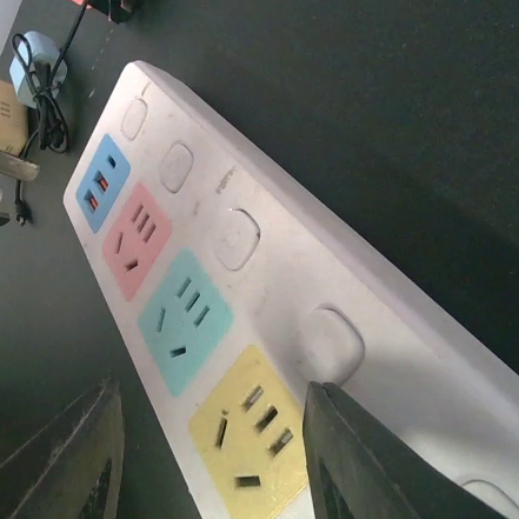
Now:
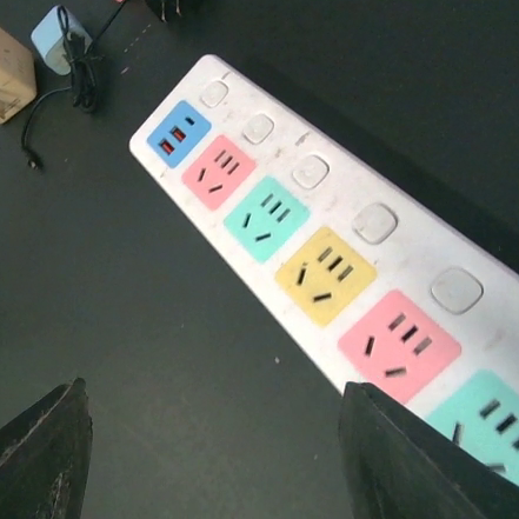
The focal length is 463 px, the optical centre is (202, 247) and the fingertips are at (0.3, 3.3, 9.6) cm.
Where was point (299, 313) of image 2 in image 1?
[217, 501]
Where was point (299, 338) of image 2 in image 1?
out of view
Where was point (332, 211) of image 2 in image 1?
[263, 316]
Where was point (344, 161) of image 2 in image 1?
[279, 220]
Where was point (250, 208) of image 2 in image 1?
[164, 301]
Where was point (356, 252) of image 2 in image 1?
[295, 402]
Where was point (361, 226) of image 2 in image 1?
[301, 352]
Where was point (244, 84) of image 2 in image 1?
[163, 98]
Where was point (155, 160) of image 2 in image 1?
[82, 222]
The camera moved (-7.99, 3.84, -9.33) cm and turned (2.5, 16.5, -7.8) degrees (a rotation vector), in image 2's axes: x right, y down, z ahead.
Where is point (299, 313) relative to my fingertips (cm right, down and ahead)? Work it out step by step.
Same point in image 1: (217, 501)
Lens distortion: small
Without the rotation = (217, 501) rotated by (-2.5, -16.5, 7.8) degrees = (41, 530)
Disparity in x = 41 − 299 = -258 px
Pixels from centre = 41 − 202 = -161 px
Depth = (focal length × move right − pixels from centre × move ahead) / disparity = (463 × (-7.99) − (-161) × (-9.33)) / (-258) = (-3699.37 − 1502.13) / (-258) = -5201.5 / (-258) = 20.2 cm
Right of the camera = (x − centre x) × depth / focal length = (299 − 202) × 20.2 / 463 = 4.2 cm
Down from the camera = (y − centre y) × depth / focal length = (313 − 247) × 20.2 / 463 = 2.9 cm
From the fingertips = (right, down, depth) − fingertips = (4.2, 2.9, 20.2) − (0.3, 3.3, 9.6) = (3.9, -0.4, 10.6) cm
Would closing now pinch that exact spot? no
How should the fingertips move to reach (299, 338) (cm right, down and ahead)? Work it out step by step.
Same point in image 1: out of view, so can't triangulate
Depth ≈ 19.8 cm
Right of the camera = (x − centre x) × depth / focal length = (299 − 202) × 19.8 / 463 = 4.1 cm
Down from the camera = (y − centre y) × depth / focal length = (338 − 247) × 19.8 / 463 = 3.9 cm
From the fingertips = (right, down, depth) − fingertips = (4.1, 3.9, 19.8) − (0.3, 3.3, 9.6) = (3.8, 0.6, 10.2) cm
Would closing now pinch that exact spot? no
